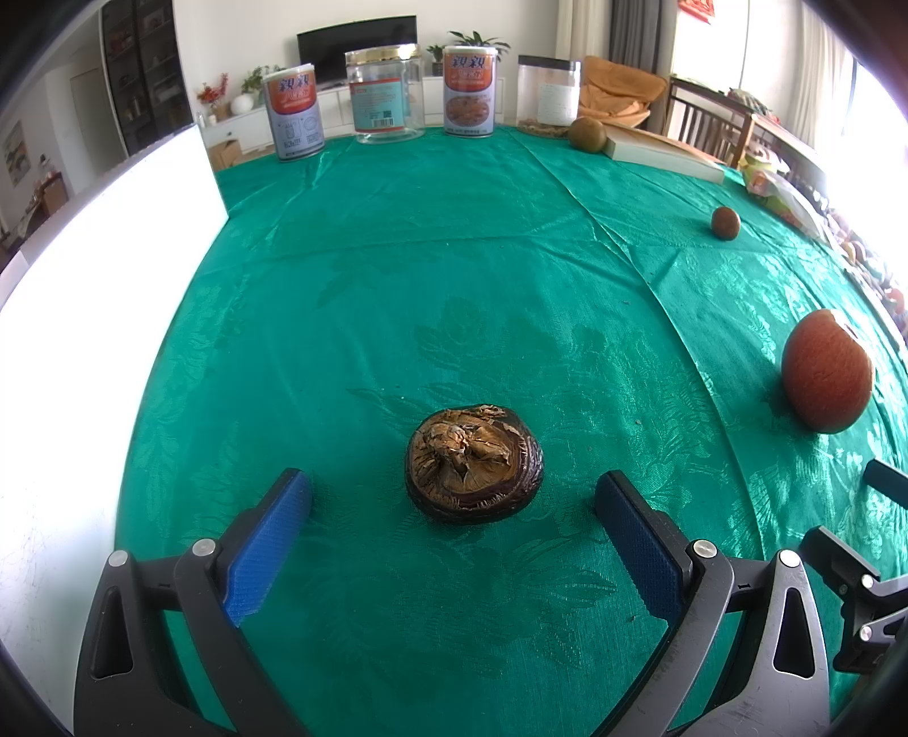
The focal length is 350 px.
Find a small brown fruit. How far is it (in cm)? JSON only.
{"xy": [584, 134], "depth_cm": 31.5}
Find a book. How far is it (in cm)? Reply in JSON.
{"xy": [629, 144], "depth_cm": 31.2}
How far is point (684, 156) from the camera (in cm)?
31.4
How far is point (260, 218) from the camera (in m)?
0.237
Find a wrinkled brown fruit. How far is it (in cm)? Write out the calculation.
Position in the image: (474, 461)
Opposite edges: (405, 470), (542, 458)
Apparent size = √((542 - 405)² + (470 - 458)²) = 138 px
Physical size ≈ 4.0 cm
Distance from the camera = focal length · physical size / apparent size = 350 · 4.0 / 138 = 10.1 cm
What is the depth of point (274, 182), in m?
0.287
